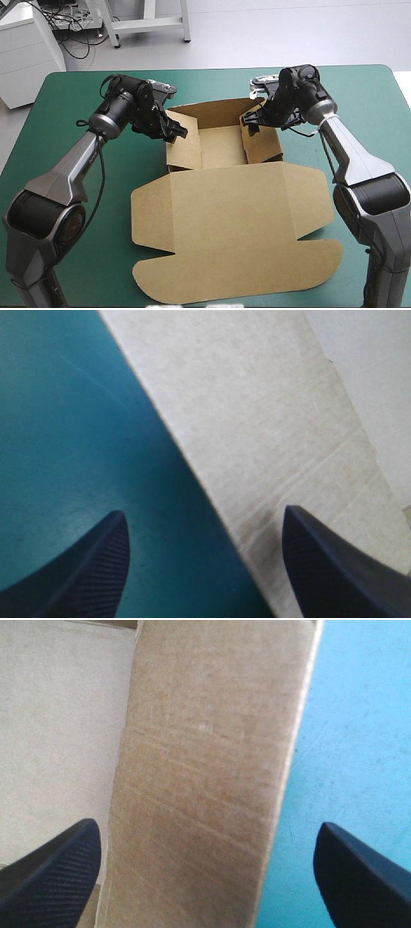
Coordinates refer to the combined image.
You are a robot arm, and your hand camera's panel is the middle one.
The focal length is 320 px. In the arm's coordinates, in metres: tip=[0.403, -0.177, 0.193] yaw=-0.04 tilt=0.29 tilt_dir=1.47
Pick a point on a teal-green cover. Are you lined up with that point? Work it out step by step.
Teal-green cover: pixel (65, 425)
Going straight down, the gripper lands at: (202, 483)
Offset right in the picture ≈ -0.090 m
Offset up in the picture ≈ 0.042 m
Picture right, in the arm's axes = (cos(yaw), sin(yaw)) = (cos(-0.04), sin(-0.04)) = (0.999, -0.040)
Picture up, in the arm's axes = (-sin(yaw), cos(yaw)) = (0.040, 0.999)
Move = offset right × picture right + offset up × picture up = -0.090 × (0.999, -0.040) + 0.042 × (0.040, 0.999) = (-0.088, 0.046) m
Target = tip + move = (0.403, -0.177) + (-0.088, 0.046) = (0.315, -0.131) m
Length of the move = √((-0.088)² + 0.046²) = 0.099 m
Lined up (within 0.02 m)? 0.099 ≥ 0.02, so no
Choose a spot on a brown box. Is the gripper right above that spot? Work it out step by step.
Brown box: pixel (269, 438)
Going straight down, the gripper lands at: (202, 483)
Offset right in the picture ≈ 0.030 m
Offset up in the picture ≈ 0.034 m
Picture right, in the arm's axes = (cos(yaw), sin(yaw)) = (cos(-0.04), sin(-0.04)) = (0.999, -0.040)
Picture up, in the arm's axes = (-sin(yaw), cos(yaw)) = (0.040, 0.999)
Move = offset right × picture right + offset up × picture up = 0.030 × (0.999, -0.040) + 0.034 × (0.040, 0.999) = (0.031, 0.033) m
Target = tip + move = (0.403, -0.177) + (0.031, 0.033) = (0.434, -0.144) m
Length of the move = √(0.031² + 0.033²) = 0.045 m
Lined up (within 0.02 m)? 0.045 ≥ 0.02, so no
